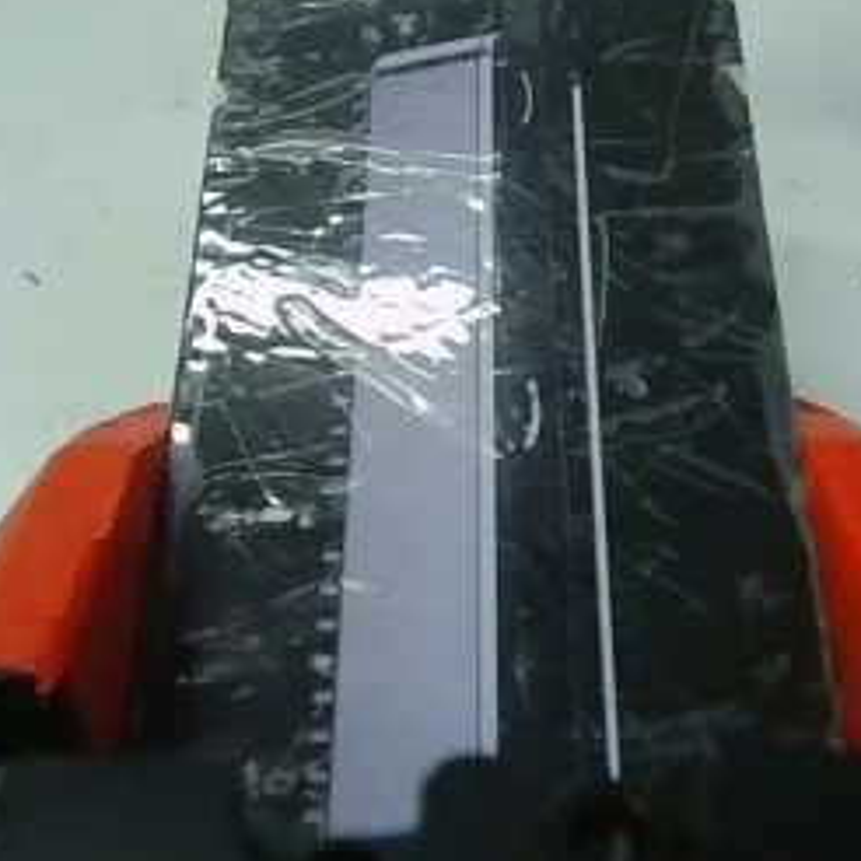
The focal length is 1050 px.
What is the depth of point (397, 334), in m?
0.113
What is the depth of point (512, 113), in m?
0.125
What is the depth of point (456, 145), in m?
0.124
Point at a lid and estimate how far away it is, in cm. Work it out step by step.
Pixel: (470, 348)
Edges: (175, 430), (777, 343)
Size in the image = √((777 - 175)² + (430 - 343)²) = 608 px
True size ≈ 6.4 cm
Distance from the camera = focal length · true size / size in the image = 1050 · 6.4 / 608 = 11.1 cm
